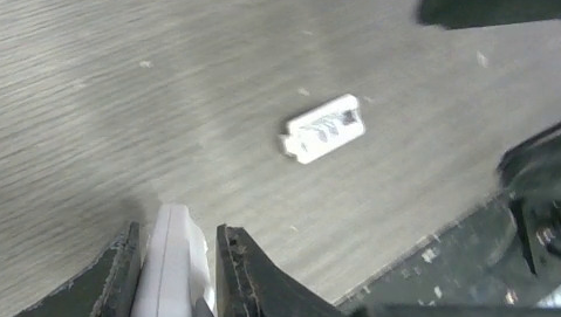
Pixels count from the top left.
how far away is the surface at (362, 56) from the camera in this shot

320 mm

Nearer to camera: the surface at (280, 52), or the surface at (375, 294)?

The surface at (280, 52)

Tell me the distance between the camera and the surface at (266, 20).

278 mm

How far does the surface at (266, 20) sit from the surface at (362, 56)?

71 mm

